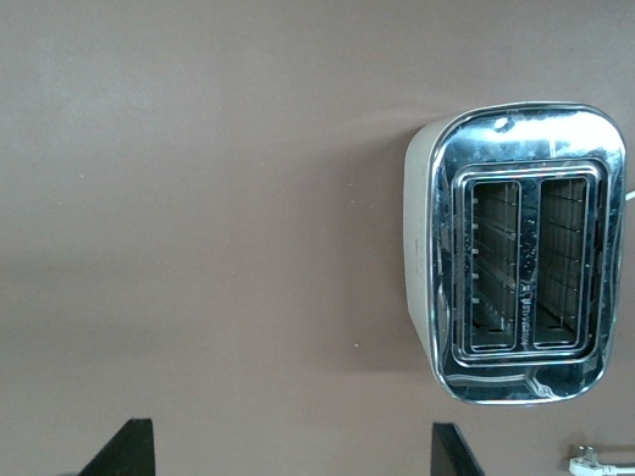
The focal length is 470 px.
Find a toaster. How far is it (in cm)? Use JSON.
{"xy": [515, 186], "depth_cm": 36.8}
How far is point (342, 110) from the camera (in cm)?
52.2
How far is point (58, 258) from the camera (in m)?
0.561
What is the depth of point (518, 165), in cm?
35.5
